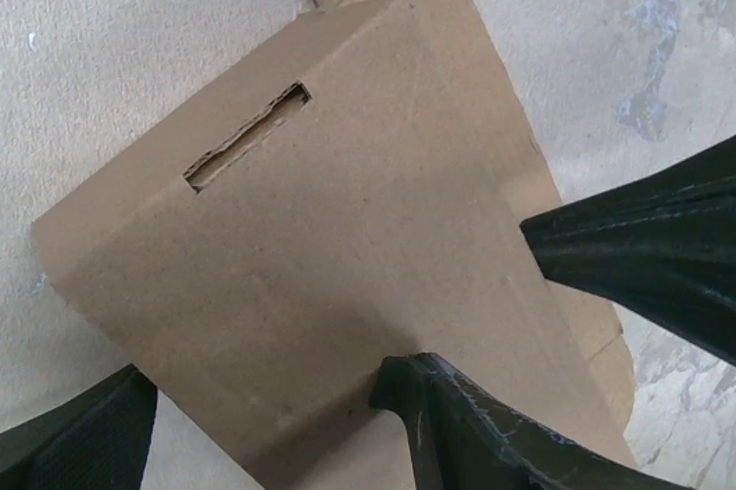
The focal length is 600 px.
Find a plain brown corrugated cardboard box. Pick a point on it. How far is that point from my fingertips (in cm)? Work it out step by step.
Where the fingertips would meet: pixel (288, 362), depth ≈ 14.8 cm
Plain brown corrugated cardboard box: pixel (288, 245), depth ≈ 12.4 cm
Ahead = object depth − fingertip depth = 12.4 − 14.8 = -2.4 cm
Right of the fingertips ≈ 0.1 cm
Down from the fingertips ≈ -2.8 cm
Distance = √(ahead² + right² + down²) = √((-2.4)² + 0.1² + (-2.8)²) = 3.7 cm
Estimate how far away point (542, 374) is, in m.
0.167
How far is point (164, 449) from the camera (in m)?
0.178
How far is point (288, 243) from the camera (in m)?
0.124
